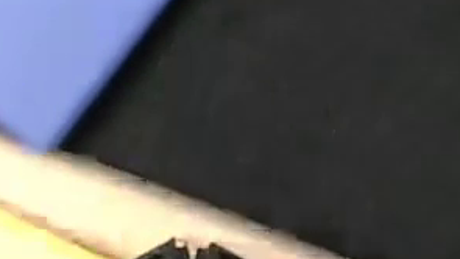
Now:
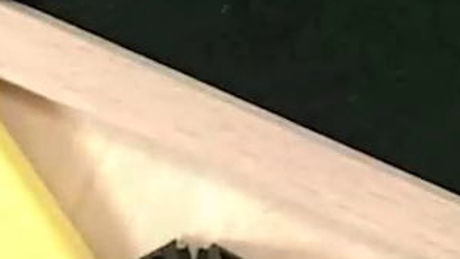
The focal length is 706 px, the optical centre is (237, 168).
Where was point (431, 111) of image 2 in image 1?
[425, 236]
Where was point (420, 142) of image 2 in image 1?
out of view
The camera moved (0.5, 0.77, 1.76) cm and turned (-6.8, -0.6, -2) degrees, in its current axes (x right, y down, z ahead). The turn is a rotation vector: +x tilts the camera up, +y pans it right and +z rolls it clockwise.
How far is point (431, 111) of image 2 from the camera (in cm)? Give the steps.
Same point in image 1: (425, 236)
Lens distortion: small
Corrected for the turn = (425, 236) rotated by (6.8, 0.6, 2) degrees = (431, 159)
Parallax in y = 159 - 111 = 48 px
Pixels from centre = 159 - 168 = -9 px
Depth = (focal length * move down - pixels from centre * move ahead) / parallax = (706 * 0.77 - (-9) * 1.76) / 48 = (543.62 - (-15.84)) / 48 = 559.46 / 48 = 11.7 cm
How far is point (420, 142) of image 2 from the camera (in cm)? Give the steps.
Same point in image 1: out of view, so can't triangulate
Estimated depth: about 12.1 cm
